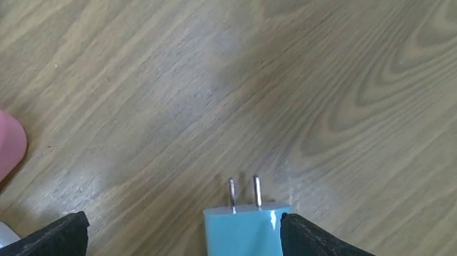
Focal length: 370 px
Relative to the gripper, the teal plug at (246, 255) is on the right.
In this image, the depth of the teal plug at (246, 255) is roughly 169 mm.
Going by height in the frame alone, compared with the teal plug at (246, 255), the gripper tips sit higher.
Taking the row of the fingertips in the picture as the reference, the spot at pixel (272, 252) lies below it.
